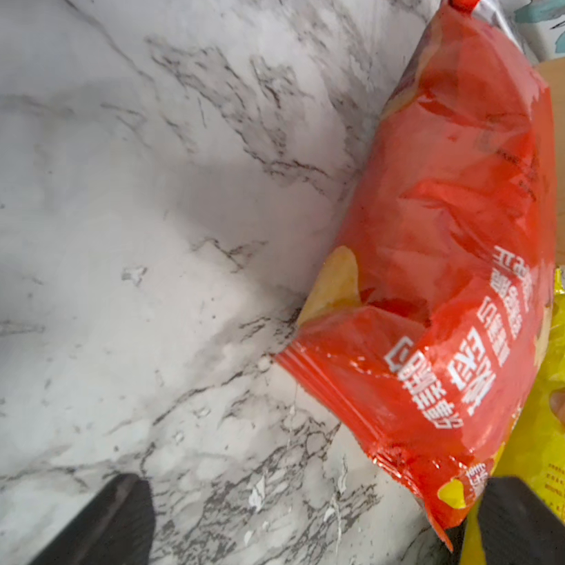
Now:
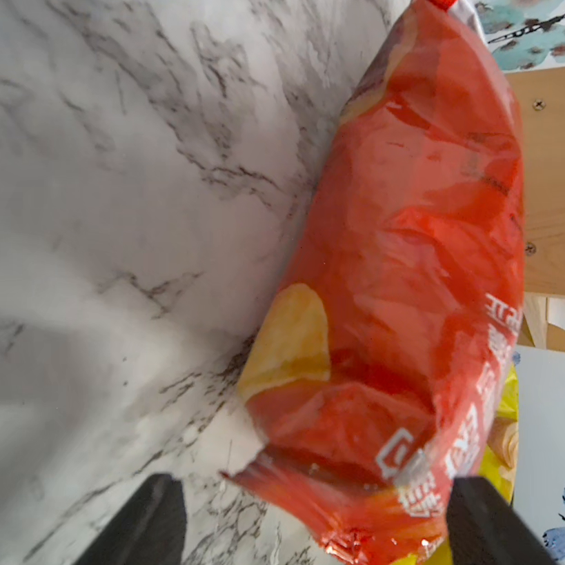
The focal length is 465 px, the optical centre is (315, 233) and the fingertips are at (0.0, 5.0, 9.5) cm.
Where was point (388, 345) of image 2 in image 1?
[401, 281]
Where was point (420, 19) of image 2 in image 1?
[444, 23]
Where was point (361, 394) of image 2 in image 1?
[376, 313]
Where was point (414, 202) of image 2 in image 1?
[432, 175]
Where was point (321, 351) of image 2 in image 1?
[353, 291]
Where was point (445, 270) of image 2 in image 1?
[455, 226]
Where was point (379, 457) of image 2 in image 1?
[388, 356]
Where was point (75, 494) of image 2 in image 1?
[183, 388]
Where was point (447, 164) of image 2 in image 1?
[462, 143]
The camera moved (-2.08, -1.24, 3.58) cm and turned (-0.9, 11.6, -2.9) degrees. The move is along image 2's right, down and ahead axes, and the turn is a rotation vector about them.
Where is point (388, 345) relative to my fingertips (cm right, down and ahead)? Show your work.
In image 1: (401, 281)
Lens distortion: small
Corrected for the turn = (401, 281) rotated by (0.9, -11.6, 2.9) degrees = (304, 275)
Shift in x = 304 - 388 = -84 px
Pixels from centre = 304 - 315 = -11 px
Depth = (focal length * move right - pixels from centre * move ahead) / shift = (465 * (-2.08) - (-11) * 3.58) / (-84) = (-967.2 - (-39.38)) / (-84) = -927.82 / (-84) = 11.0 cm
Right of the camera ≈ 1.7 cm
Down from the camera ≈ 2.5 cm
From the fingertips = (right, down, depth) - fingertips = (1.7, 2.5, 11.0) - (0.0, 5.0, 9.5) = (1.7, -2.5, 1.5) cm
Is that point where the fingertips would close? no
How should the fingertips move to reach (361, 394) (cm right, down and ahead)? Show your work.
In image 1: (376, 313)
Lens distortion: small
Corrected for the turn = (376, 313) rotated by (0.9, -11.6, 2.9) degrees = (278, 306)
Shift in y = 306 - 394 = -88 px
Pixels from centre = 306 - 233 = 73 px
Depth = (focal length * move down - pixels from centre * move ahead) / shift = (465 * (-1.24) - 73 * 3.58) / (-88) = (-576.6 - 261.34) / (-88) = -837.94 / (-88) = 9.5 cm
Right of the camera ≈ 1.0 cm
Down from the camera ≈ 3.1 cm
From the fingertips = (right, down, depth) - fingertips = (1.0, 3.1, 9.5) - (0.0, 5.0, 9.5) = (1.0, -1.9, 0.0) cm
Is that point where the fingertips would close? maybe
